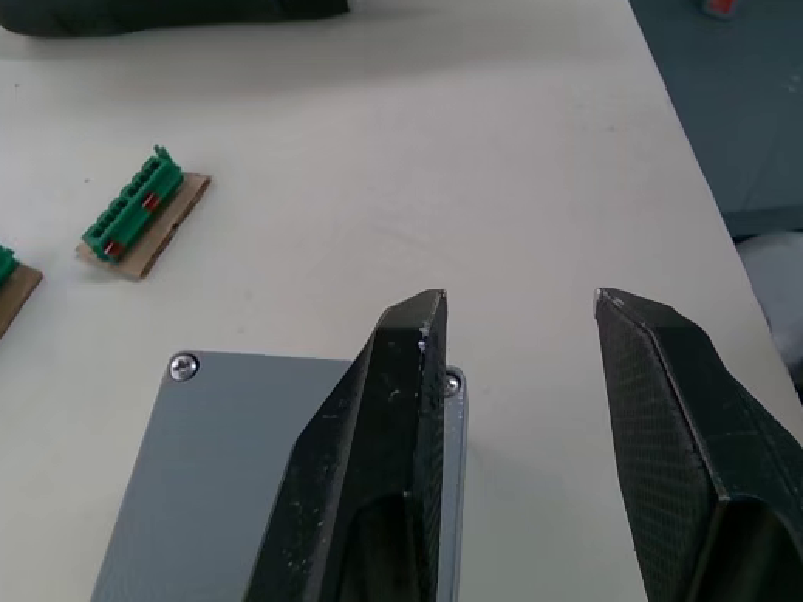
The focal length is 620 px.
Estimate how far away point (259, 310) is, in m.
0.23
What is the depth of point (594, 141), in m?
0.28
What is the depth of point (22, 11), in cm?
27.8
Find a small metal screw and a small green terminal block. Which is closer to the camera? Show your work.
Small metal screw: at (181, 369), depth ≈ 15.2 cm
Small green terminal block: at (116, 229), depth ≈ 22.5 cm
Comparison: 15.2 < 22.5
Answer: small metal screw
